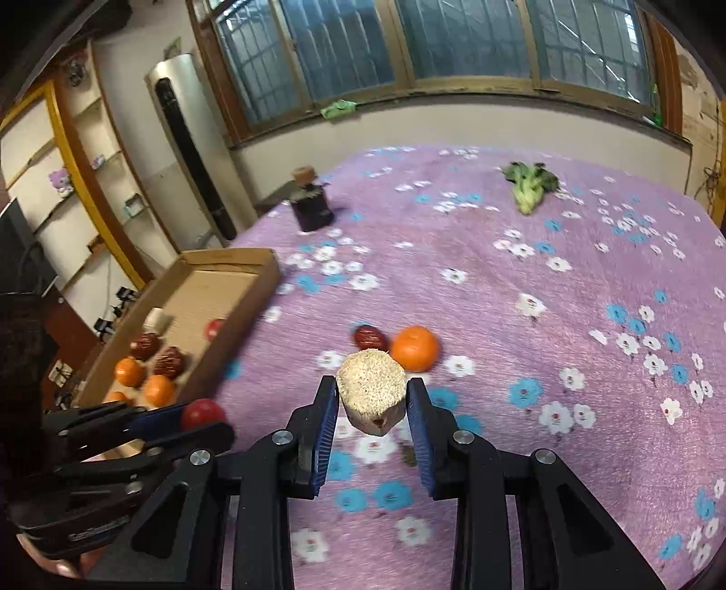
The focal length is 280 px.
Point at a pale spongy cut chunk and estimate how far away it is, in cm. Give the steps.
Pixel: (371, 392)
Endpoints: (338, 388), (406, 395)
Apparent span = √((406 − 338)² + (395 − 388)²) = 68 px
Actual span ≈ 2.8 cm
Distance = focal length × actual span / apparent span = 280 × 2.8 / 68 = 11.5 cm
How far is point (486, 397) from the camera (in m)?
0.171
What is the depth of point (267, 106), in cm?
152.8
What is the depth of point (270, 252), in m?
0.305
